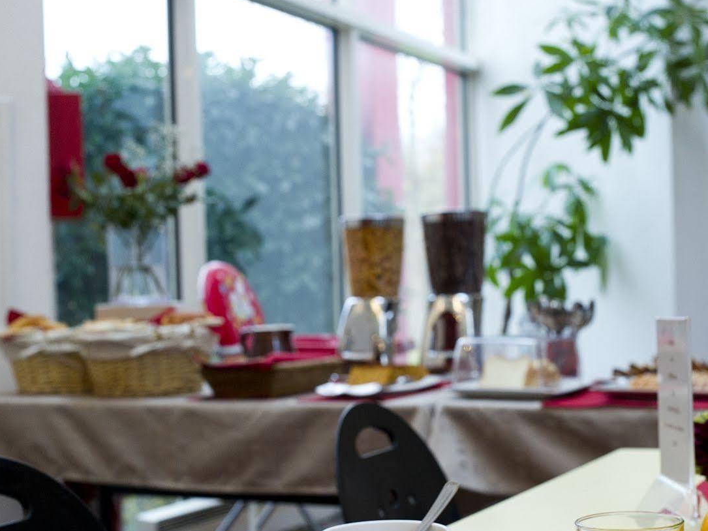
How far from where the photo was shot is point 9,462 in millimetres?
1183

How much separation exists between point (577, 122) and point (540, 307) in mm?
1600

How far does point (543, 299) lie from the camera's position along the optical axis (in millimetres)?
5445

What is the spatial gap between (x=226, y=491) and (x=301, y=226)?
7.63 feet

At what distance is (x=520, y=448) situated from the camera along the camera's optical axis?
8.29 feet

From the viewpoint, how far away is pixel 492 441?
101 inches

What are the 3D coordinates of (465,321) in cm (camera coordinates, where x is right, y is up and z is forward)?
(31, -15, 317)

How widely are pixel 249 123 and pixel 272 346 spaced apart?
1818 mm

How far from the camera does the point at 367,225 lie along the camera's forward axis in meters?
3.12

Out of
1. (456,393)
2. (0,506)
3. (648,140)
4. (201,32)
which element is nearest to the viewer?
(456,393)

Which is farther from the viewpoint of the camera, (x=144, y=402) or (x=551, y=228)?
(x=551, y=228)

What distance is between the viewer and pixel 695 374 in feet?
8.34

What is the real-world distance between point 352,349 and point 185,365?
45cm

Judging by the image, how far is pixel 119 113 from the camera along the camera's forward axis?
13.5 feet

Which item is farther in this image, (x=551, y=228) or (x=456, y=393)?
(x=551, y=228)

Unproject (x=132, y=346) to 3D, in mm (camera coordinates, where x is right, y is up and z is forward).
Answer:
(-572, -210, 3012)

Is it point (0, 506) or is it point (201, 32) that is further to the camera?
point (201, 32)

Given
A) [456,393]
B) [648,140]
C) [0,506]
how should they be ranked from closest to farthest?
[456,393] → [0,506] → [648,140]

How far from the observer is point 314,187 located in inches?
202

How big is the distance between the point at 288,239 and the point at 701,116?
194 cm

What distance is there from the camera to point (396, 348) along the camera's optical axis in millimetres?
3039

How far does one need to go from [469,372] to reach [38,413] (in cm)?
118

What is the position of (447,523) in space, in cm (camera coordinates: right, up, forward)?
(15, -41, 184)
